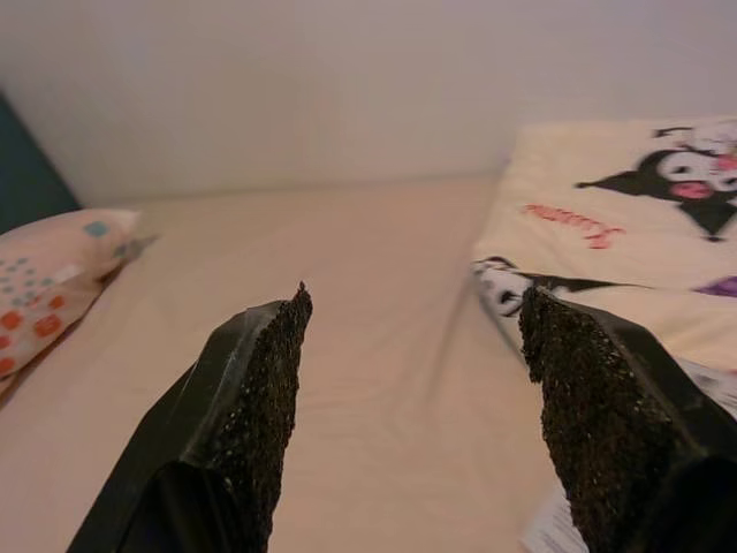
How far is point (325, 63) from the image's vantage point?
0.875 m

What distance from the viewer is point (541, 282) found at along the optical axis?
48.4 cm

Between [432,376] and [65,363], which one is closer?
[432,376]

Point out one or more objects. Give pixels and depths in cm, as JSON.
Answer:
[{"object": "blanket", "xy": [622, 207], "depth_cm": 63.8}]

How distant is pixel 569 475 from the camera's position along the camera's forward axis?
0.083 m

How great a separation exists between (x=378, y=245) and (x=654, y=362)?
28.96 inches

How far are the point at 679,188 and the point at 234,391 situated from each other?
2.418ft

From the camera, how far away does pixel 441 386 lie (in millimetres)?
534

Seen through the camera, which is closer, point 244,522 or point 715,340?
point 244,522

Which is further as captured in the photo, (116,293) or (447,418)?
(116,293)

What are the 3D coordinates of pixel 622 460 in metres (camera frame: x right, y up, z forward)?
(0.037, -0.027, 0.067)

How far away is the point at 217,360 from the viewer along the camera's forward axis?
73 millimetres

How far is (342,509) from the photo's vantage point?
0.454 metres

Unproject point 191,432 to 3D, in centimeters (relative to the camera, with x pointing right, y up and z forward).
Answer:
(-2.3, -2.1, 6.1)

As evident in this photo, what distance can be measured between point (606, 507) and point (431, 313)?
56.3cm

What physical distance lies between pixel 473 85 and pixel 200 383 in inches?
33.82

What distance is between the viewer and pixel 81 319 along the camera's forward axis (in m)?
0.859

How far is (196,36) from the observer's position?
91.7 cm
